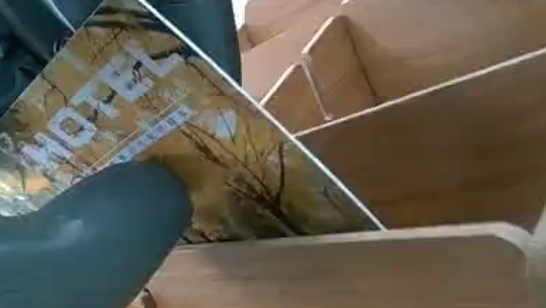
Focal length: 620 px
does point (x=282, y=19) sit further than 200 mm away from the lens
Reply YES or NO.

YES.

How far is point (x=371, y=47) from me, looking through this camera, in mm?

It's about 212 mm away.

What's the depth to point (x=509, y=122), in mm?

Maybe 118 mm.

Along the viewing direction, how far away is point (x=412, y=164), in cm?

13.5 cm.

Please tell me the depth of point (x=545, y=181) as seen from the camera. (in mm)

I'd estimate 121 mm.

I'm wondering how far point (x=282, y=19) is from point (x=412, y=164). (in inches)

That's roughly 6.9 in.

